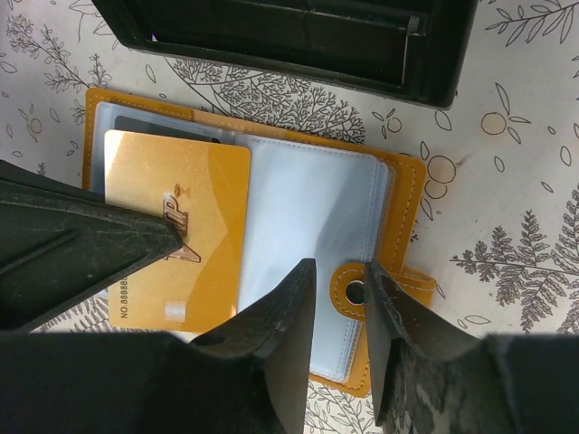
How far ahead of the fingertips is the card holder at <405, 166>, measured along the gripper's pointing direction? 0.029 m
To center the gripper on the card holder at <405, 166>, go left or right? right
